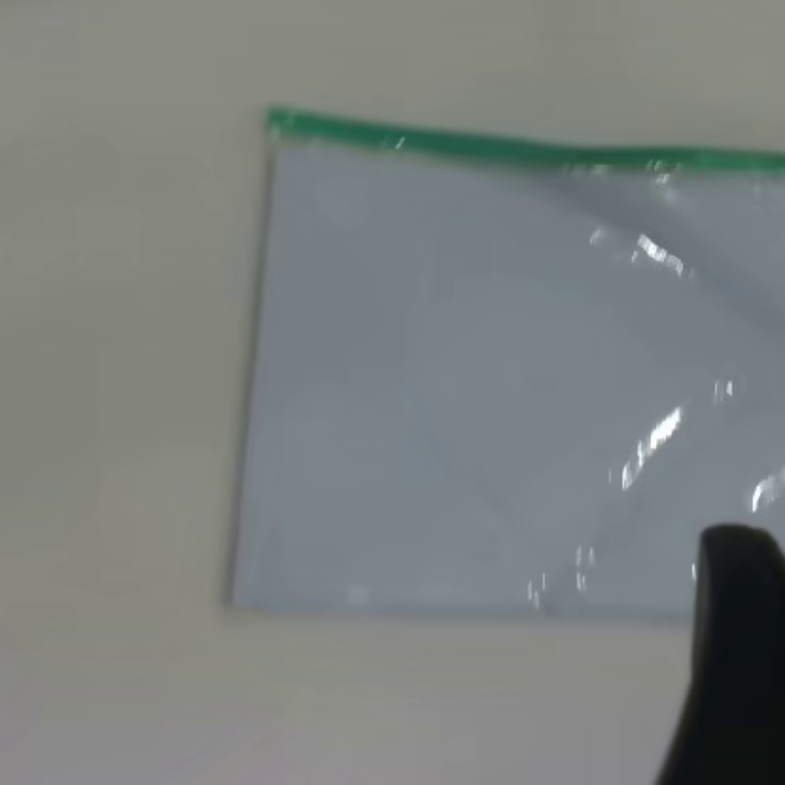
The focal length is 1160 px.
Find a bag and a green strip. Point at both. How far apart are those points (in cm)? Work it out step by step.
Bag: at (545, 360), depth: about 53.4 cm
Green strip: at (284, 122), depth: about 55.8 cm
Gap across the image: about 17.0 cm
Depth gap = 55.8 - 53.4 = 2.4 cm
Distance = sqrt(gap across the image^2 + depth gap^2) = sqrt(17.0^2 + 2.4^2) = 17.2 cm
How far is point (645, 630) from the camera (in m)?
0.49
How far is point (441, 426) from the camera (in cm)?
51.1
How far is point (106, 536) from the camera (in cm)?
45.8
